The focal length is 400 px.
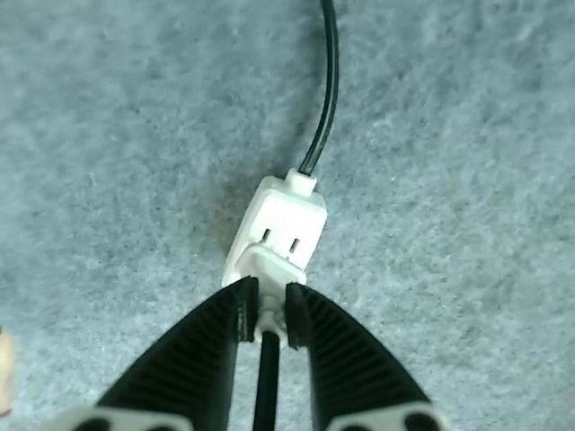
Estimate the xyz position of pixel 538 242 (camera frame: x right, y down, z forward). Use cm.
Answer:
(10.4, 1.2, 17.6)

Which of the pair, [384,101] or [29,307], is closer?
[384,101]

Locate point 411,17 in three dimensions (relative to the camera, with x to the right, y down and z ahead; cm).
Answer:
(3.8, -6.8, 14.0)

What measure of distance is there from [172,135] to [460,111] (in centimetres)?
11.0

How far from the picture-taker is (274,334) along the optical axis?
0.382ft

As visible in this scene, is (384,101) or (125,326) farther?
(125,326)

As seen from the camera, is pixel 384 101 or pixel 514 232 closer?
pixel 384 101

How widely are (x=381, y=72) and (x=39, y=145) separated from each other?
0.437ft

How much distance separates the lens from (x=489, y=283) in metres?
0.185

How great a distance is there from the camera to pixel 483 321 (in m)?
0.194

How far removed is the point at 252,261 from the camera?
143 millimetres

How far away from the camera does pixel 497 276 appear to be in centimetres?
18.3

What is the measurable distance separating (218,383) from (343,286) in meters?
0.104

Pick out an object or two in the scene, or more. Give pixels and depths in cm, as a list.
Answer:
- white boxy black-corded socket (286, 216): 15.3 cm
- small white two-prong plug (262, 270): 14.0 cm

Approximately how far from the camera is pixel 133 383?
82mm

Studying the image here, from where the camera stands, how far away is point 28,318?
192mm

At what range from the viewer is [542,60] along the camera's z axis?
0.145 metres

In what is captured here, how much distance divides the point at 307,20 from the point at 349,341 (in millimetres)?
107
